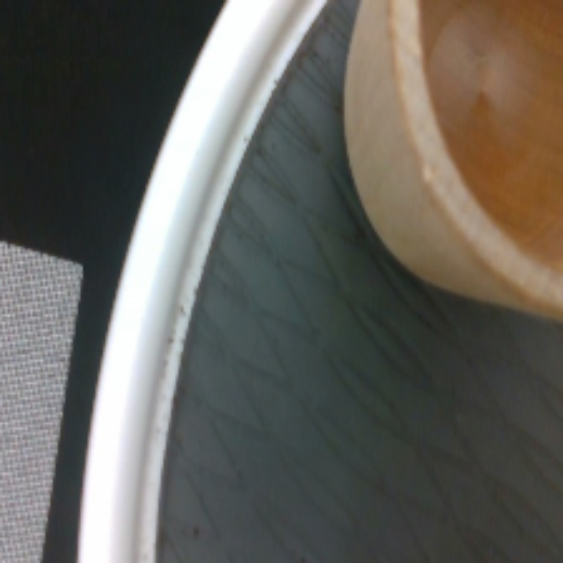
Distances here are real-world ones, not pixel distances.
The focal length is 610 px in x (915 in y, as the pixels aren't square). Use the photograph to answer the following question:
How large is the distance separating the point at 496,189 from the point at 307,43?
0.163 ft

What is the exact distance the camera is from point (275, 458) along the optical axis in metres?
0.151

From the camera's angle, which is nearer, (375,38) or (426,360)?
(375,38)

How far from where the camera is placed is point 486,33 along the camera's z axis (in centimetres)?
13.8

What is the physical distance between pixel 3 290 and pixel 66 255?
35 mm

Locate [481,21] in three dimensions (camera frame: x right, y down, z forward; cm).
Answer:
(4.2, -3.8, 13.8)

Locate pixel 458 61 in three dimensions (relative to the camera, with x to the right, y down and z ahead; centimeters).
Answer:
(3.7, -3.3, 13.8)

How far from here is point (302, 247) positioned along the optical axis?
15.2cm

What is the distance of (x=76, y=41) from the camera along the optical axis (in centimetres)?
33.3

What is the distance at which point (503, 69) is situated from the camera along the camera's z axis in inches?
5.42

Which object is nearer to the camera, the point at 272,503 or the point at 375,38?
the point at 375,38

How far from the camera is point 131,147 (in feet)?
1.085

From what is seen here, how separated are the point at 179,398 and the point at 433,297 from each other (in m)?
0.064

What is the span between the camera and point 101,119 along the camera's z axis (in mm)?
331

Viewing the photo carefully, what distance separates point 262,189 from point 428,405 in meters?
0.054

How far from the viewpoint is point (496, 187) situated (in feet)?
0.449

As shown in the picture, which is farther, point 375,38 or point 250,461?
point 250,461

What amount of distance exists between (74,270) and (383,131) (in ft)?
0.874

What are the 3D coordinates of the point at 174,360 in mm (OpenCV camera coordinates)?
(-28, 13, 149)

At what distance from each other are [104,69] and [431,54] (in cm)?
23.8

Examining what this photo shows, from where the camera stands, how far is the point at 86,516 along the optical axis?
0.141 meters
